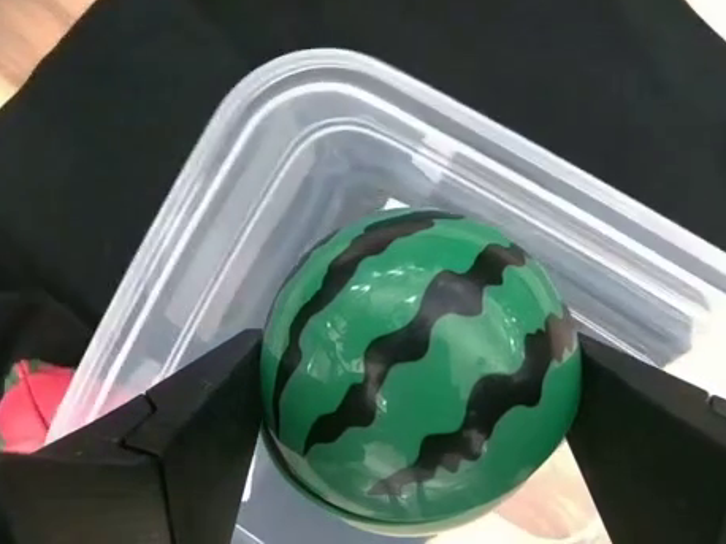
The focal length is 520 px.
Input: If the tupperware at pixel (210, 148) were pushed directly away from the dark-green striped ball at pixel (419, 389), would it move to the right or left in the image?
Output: Left.
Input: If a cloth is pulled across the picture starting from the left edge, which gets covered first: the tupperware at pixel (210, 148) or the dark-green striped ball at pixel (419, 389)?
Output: The tupperware.
